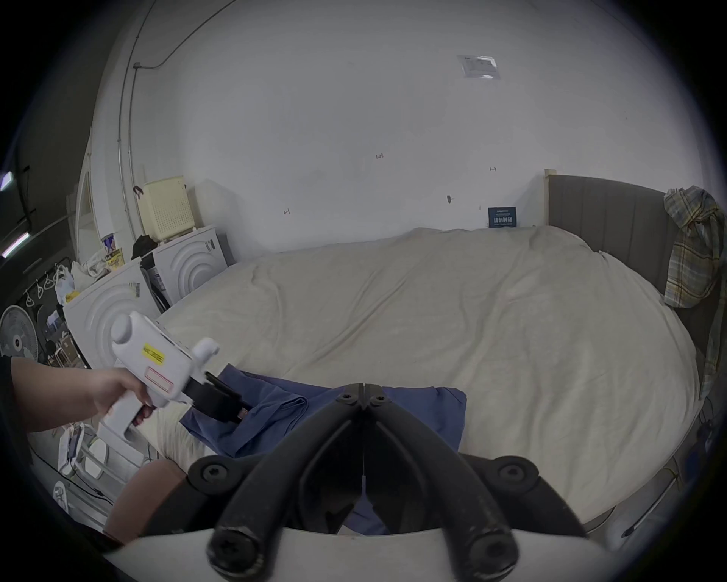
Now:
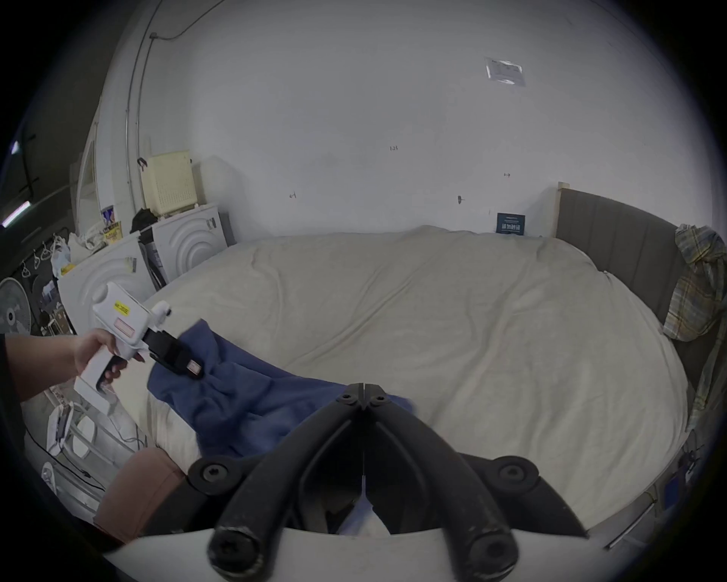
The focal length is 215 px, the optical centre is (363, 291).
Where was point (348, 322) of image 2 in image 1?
[345, 326]
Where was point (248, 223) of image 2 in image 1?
[246, 242]
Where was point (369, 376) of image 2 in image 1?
[367, 375]
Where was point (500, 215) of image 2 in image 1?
[491, 210]
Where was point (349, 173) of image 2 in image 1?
[339, 185]
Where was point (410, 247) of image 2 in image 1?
[403, 251]
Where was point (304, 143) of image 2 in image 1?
[293, 159]
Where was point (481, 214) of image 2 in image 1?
[472, 211]
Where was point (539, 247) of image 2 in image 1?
[532, 236]
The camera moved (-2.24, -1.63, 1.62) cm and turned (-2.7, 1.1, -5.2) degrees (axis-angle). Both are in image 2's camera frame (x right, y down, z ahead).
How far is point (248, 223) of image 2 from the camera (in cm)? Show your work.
In image 1: (246, 242)
Lens distortion: too large to triangulate
Depth by eye ≈ 139.7 cm
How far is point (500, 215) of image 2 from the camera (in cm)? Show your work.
In image 1: (491, 210)
Lens distortion: too large to triangulate
Depth by eye ≈ 97.8 cm
